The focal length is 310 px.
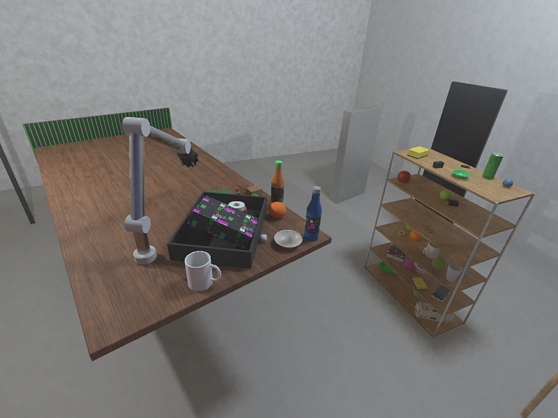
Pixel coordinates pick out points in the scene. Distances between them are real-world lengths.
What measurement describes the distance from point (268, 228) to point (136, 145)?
1.991ft

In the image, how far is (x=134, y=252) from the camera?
1096 mm

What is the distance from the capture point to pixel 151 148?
2055 millimetres

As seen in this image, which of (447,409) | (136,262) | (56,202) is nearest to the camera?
(136,262)

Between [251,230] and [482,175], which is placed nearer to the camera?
[251,230]

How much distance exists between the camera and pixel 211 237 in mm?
1241

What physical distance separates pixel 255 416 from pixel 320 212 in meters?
1.05

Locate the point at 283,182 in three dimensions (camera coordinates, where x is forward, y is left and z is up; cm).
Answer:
(139.7, -2.1, 11.9)

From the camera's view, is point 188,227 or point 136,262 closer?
point 136,262

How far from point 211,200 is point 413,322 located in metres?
1.56

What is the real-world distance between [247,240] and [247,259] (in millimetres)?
80

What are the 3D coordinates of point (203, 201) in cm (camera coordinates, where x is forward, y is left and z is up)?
(119.0, 29.3, 2.8)

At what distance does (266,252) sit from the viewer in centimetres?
118.2

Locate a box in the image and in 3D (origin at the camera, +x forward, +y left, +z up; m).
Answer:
[224,221], at (1.131, 0.202, -0.048)

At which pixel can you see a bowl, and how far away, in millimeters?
(288,238), 1257 millimeters

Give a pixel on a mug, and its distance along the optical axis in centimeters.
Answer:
(201, 274), 96.5 centimeters

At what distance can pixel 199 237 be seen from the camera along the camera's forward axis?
1242 mm

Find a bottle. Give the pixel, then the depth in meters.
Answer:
(277, 184), 1.384 meters

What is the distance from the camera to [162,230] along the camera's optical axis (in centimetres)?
127.3

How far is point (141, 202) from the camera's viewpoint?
1020 millimetres

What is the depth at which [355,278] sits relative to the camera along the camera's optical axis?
7.536 feet
